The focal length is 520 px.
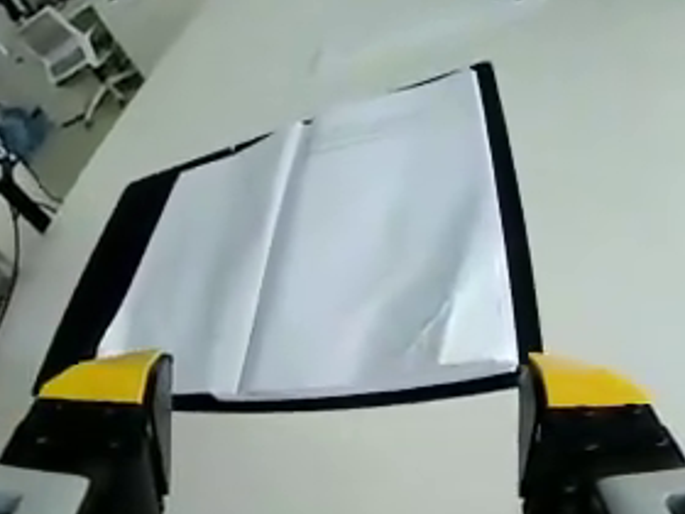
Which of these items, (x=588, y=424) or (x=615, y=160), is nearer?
(x=588, y=424)

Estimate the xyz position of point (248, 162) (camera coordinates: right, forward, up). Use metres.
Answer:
(-0.100, 0.537, 0.099)

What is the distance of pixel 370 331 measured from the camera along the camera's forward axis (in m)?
0.33

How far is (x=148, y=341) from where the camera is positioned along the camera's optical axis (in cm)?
43.6

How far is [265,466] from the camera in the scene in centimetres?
31.4

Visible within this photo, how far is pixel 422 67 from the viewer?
19.95 inches

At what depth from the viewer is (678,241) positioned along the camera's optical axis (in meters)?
0.27

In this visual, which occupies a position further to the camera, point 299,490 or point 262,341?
point 262,341

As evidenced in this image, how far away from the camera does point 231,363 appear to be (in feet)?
1.21

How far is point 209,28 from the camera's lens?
0.95 m

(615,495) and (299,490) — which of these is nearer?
(615,495)

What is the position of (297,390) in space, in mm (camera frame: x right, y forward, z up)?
(-29, 331, -88)

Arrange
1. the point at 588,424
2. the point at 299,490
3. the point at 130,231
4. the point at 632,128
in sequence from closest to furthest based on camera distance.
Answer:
the point at 588,424 → the point at 299,490 → the point at 632,128 → the point at 130,231

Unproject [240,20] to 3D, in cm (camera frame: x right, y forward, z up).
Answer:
(-19.4, 88.4, 43.8)

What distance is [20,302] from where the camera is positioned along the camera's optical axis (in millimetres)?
611

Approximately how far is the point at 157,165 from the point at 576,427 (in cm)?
66.1

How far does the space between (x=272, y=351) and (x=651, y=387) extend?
24.3 cm

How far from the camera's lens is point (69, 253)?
2.055 ft

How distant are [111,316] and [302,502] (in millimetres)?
301

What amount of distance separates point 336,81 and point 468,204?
11.30 inches

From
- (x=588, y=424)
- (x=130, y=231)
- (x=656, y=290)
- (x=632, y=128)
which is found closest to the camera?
(x=588, y=424)

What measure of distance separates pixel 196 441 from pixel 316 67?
46.6 cm

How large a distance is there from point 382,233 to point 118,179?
47.6 cm
